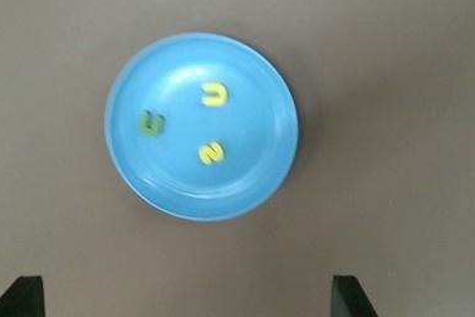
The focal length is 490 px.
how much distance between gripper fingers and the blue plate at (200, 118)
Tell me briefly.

The separation between the fingertips and the blue plate at (200, 118) measures 35.2 cm.

